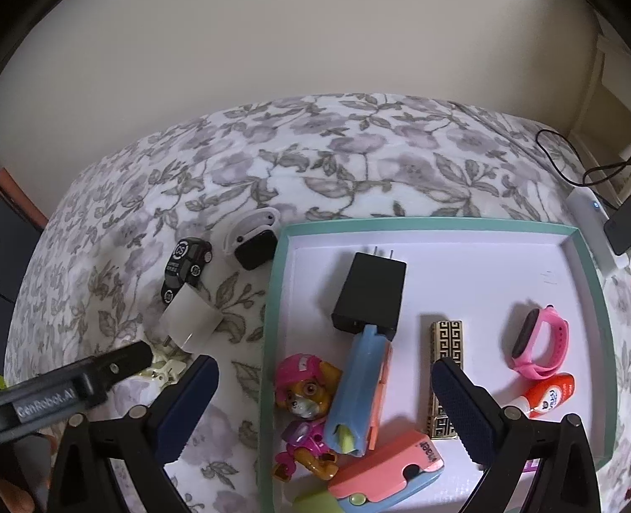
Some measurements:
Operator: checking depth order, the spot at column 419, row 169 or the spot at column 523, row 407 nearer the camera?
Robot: the spot at column 523, row 407
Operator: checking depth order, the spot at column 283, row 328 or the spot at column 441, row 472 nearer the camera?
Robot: the spot at column 441, row 472
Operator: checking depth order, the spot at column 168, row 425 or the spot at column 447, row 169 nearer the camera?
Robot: the spot at column 168, row 425
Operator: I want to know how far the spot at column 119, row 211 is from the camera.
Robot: approximately 12.7 inches
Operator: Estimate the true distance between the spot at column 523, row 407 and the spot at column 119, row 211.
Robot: approximately 21.1 inches
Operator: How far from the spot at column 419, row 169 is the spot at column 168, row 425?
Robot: approximately 11.3 inches
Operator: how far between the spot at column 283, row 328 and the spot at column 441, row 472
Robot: approximately 5.9 inches
